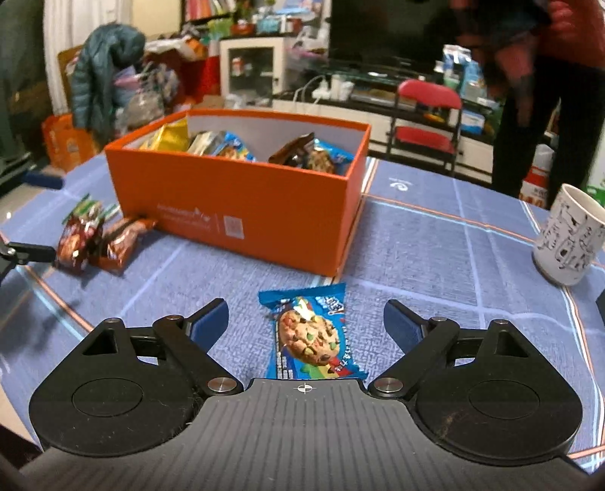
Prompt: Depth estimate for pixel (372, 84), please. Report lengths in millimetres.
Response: Approx. 1439 mm

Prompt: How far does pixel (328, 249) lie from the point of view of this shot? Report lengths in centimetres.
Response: Approx. 24.5 cm

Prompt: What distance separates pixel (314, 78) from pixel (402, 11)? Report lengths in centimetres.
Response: Approx. 72.3 cm

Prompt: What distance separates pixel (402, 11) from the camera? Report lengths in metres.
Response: Approx. 1.216 m

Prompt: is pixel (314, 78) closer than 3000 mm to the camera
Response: Yes

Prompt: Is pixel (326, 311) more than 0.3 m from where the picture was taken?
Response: No

